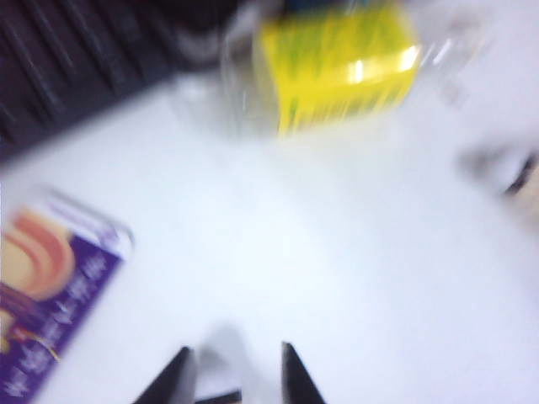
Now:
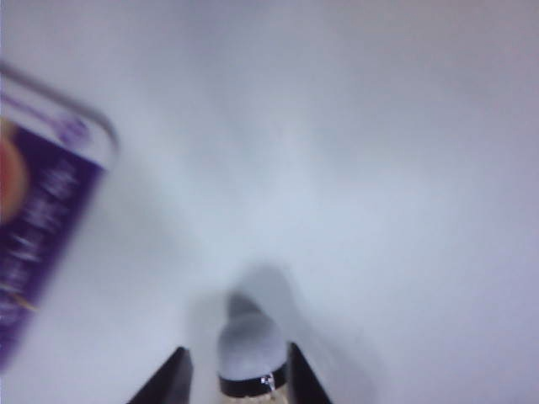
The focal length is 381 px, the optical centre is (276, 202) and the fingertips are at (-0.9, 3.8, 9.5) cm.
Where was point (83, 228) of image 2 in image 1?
[103, 301]
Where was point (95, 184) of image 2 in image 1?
[117, 270]
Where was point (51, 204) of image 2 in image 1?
[86, 283]
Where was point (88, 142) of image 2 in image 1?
[117, 243]
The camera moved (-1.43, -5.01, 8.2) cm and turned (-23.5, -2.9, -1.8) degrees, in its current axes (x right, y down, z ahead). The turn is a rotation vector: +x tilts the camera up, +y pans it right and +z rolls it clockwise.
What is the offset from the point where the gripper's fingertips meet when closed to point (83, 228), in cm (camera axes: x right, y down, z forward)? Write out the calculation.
In image 1: (103, 301)
Lens distortion: small
Without the rotation = (103, 301) rotated by (23.5, 2.9, 1.8) degrees = (128, 137)
Parallax in y = 137 - 228 = -91 px
Pixels from centre = 137 - 202 = -65 px
Depth = (focal length * move down - pixels from centre * move ahead) / parallax = (381 * (-5.01) - (-65) * 8.2) / (-91) = (-1908.81 - (-533)) / (-91) = -1375.81 / (-91) = 15.1 cm
Right of the camera = (x - centre x) * depth / focal length = (83 - 276) * 15.1 / 381 = -7.6 cm
Down from the camera = (y - centre y) * depth / focal length = (228 - 202) * 15.1 / 381 = 1.0 cm
Offset = (right, down, depth) - fingertips = (-7.6, 1.0, 15.1) - (-0.9, 3.8, 9.5) = (-6.7, -2.8, 5.6) cm
Is that point where the fingertips would close? no
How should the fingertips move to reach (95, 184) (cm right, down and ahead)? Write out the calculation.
In image 1: (117, 270)
Lens distortion: small
Without the rotation = (117, 270) rotated by (23.5, 2.9, 1.8) degrees = (138, 107)
Parallax in y = 107 - 184 = -77 px
Pixels from centre = 107 - 202 = -95 px
Depth = (focal length * move down - pixels from centre * move ahead) / parallax = (381 * (-5.01) - (-95) * 8.2) / (-77) = (-1908.81 - (-779)) / (-77) = -1129.81 / (-77) = 14.7 cm
Right of the camera = (x - centre x) * depth / focal length = (95 - 276) * 14.7 / 381 = -7.0 cm
Down from the camera = (y - centre y) * depth / focal length = (184 - 202) * 14.7 / 381 = -0.7 cm
Offset = (right, down, depth) - fingertips = (-7.0, -0.7, 14.7) - (-0.9, 3.8, 9.5) = (-6.1, -4.5, 5.2) cm
Is that point where the fingertips would close? no
